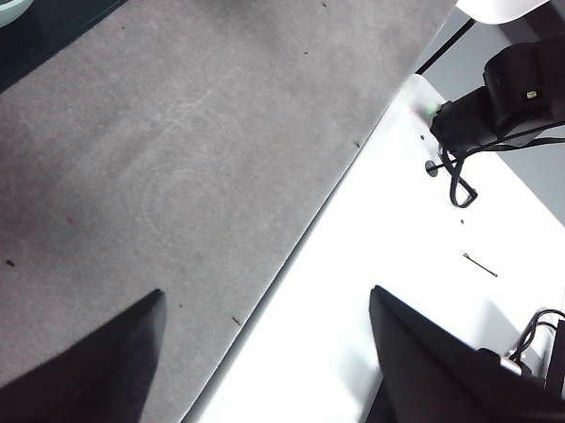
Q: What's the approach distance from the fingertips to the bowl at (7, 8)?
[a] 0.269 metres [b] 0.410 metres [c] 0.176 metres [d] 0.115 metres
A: c
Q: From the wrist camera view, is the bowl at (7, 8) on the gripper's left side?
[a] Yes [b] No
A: a
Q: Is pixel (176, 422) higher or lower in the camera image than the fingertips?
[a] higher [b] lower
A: b
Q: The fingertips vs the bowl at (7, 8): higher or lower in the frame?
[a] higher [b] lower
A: b
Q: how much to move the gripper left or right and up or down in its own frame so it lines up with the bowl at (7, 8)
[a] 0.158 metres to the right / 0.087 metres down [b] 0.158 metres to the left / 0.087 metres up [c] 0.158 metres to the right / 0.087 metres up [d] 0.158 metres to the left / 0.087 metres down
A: b
